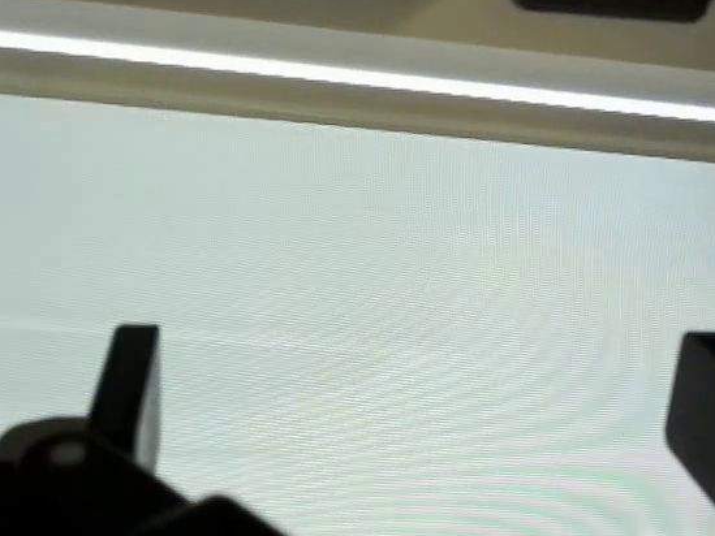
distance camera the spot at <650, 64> 0.846 meters
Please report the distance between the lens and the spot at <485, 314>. 0.805 meters
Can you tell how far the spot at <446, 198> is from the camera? 0.814 meters
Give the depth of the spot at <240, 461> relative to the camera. 0.738 meters
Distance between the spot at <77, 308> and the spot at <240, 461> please 0.174 meters
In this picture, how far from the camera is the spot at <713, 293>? 0.855 meters
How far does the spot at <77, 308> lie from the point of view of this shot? 0.727 meters
